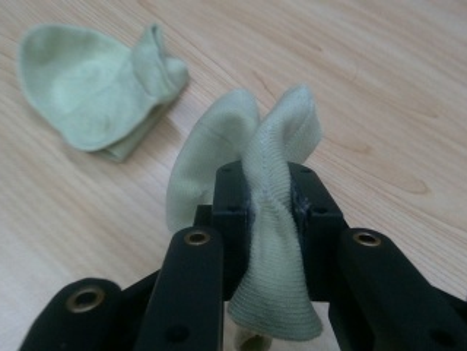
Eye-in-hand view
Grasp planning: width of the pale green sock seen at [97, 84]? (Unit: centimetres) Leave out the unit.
9.3

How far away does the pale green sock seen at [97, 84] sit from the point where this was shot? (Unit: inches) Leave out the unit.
8.3

